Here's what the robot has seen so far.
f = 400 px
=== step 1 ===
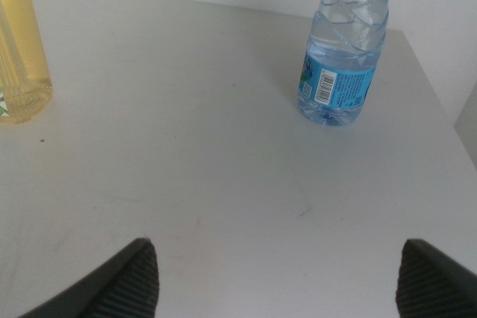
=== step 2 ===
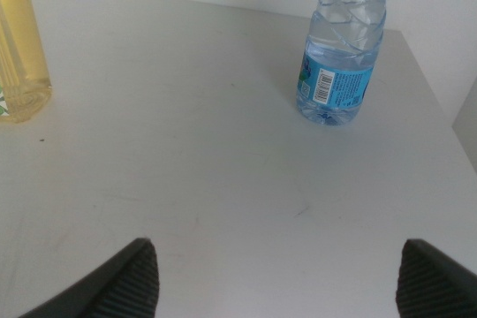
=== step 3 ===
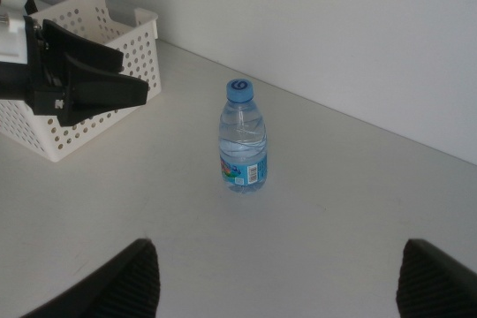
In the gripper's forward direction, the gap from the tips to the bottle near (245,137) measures 36.1 centimetres.
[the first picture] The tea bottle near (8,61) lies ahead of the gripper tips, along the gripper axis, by 21.8 centimetres.
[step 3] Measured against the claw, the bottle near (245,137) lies left.
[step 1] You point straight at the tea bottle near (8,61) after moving 20.2 centimetres left and 3.3 centimetres up.
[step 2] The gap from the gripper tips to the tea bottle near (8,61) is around 30.1 centimetres.
